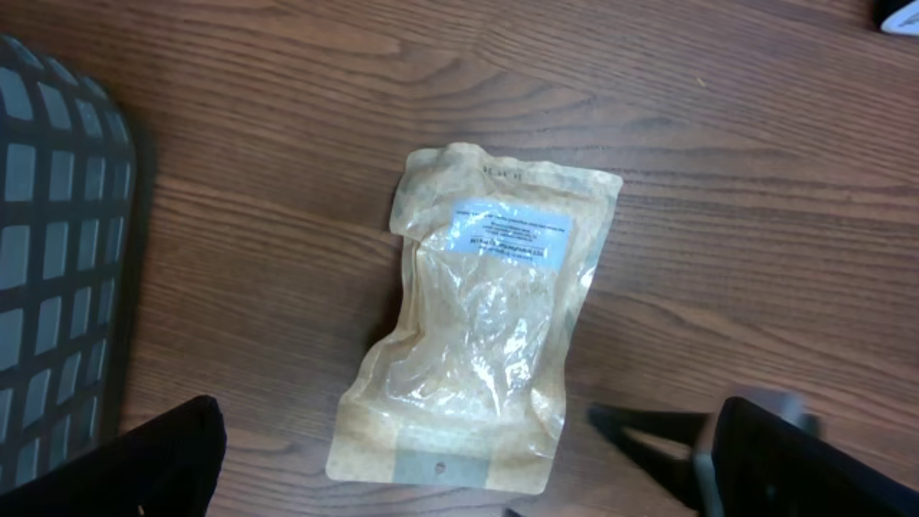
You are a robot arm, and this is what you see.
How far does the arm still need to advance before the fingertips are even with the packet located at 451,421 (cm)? 15.1 cm.
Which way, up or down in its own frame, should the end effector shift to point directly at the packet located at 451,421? Down.
